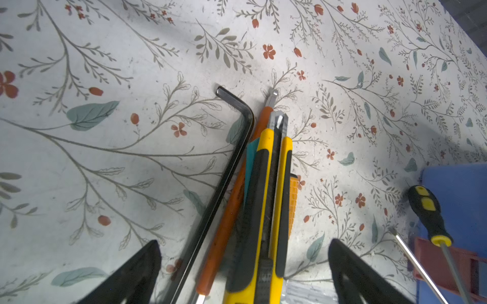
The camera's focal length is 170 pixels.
Operator: Given the fingertips' 20 cm straight-line range, does the black-and-yellow screwdriver near (429,210) lie out of range?
A. No B. Yes
Robot: B
Operator: Does the straight-line distance between the gripper's fingertips and the hex key near (234,165) exceed 20 cm?
A. Yes B. No
Robot: B
Operator: As the image shows it, is the yellow knife near (266,197) left or right of the black-and-yellow screwdriver near (429,210)?
A. right B. left
Robot: B
